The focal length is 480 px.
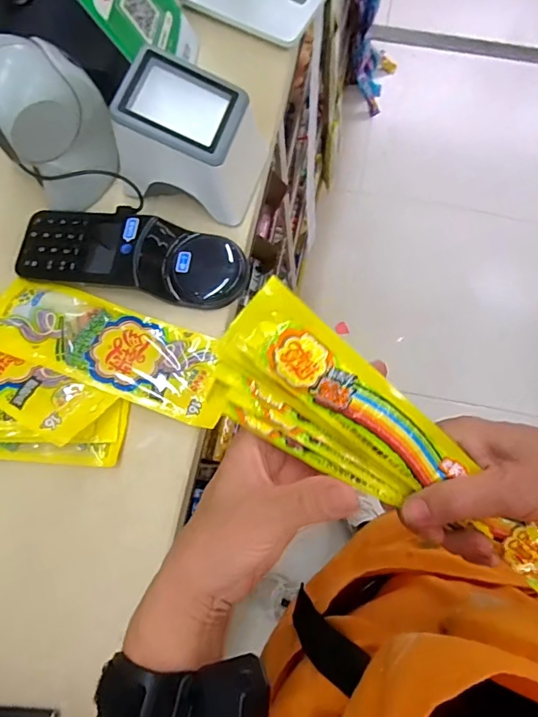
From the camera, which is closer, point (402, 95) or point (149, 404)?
point (149, 404)

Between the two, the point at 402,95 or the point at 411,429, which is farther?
the point at 402,95

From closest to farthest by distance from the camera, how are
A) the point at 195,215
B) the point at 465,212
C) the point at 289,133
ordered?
the point at 195,215, the point at 289,133, the point at 465,212

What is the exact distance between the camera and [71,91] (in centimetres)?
41.9

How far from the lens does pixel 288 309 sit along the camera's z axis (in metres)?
0.247

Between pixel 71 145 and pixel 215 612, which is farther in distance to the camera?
pixel 71 145

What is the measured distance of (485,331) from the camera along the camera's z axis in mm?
1534

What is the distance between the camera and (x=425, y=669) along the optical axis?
0.700 feet

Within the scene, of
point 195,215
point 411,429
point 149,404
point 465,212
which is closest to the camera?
point 411,429

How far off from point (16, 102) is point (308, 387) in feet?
1.154

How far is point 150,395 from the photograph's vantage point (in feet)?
1.454

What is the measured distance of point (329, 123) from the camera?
1.125 meters

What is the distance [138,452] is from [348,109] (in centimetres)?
149.8

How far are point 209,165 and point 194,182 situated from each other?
27 mm

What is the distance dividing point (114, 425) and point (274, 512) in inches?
9.82

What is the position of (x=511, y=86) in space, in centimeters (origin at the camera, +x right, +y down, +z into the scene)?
(84.4, -94.4, 166.5)

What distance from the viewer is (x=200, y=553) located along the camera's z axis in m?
0.250

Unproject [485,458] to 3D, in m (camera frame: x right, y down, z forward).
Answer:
(0.124, 0.057, 0.273)

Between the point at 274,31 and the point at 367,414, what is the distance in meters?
0.495

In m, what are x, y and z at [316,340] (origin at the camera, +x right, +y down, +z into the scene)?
(0.025, -0.009, 0.250)

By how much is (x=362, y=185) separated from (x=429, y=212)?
22.8cm

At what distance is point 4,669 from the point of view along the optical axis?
0.394 metres

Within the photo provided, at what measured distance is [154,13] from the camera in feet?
1.609
